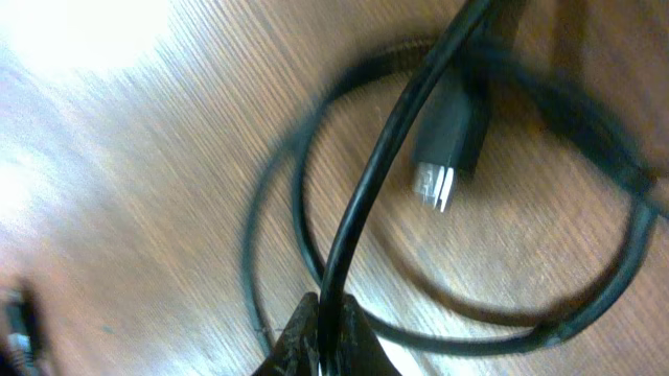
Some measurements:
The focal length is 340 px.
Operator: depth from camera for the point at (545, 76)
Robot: 10.3 centimeters or so.
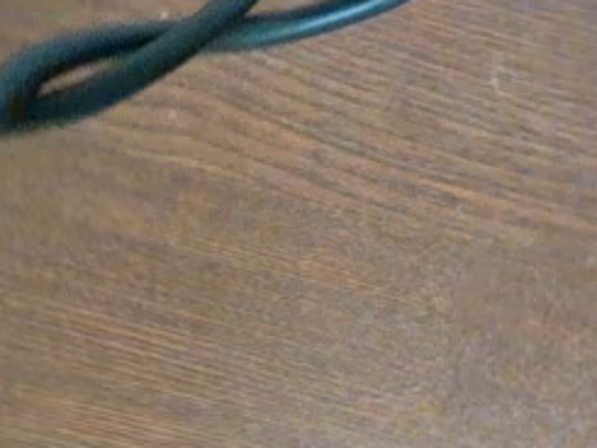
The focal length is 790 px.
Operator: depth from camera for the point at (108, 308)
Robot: 24.3 centimeters or so.
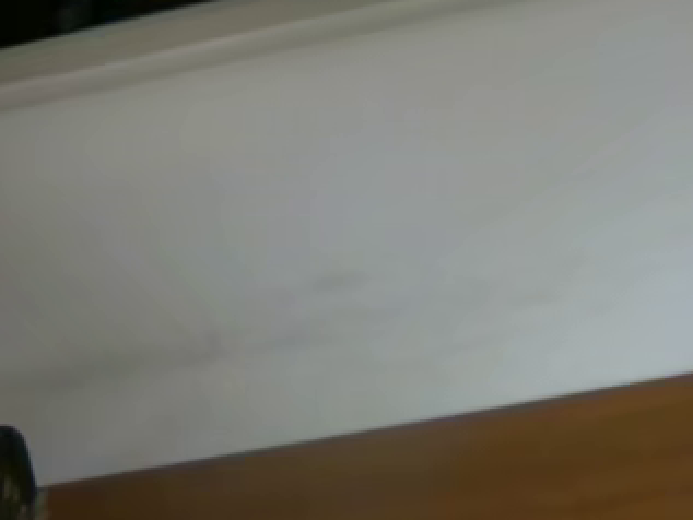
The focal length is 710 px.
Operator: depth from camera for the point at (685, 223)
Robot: 53.6 centimeters or so.
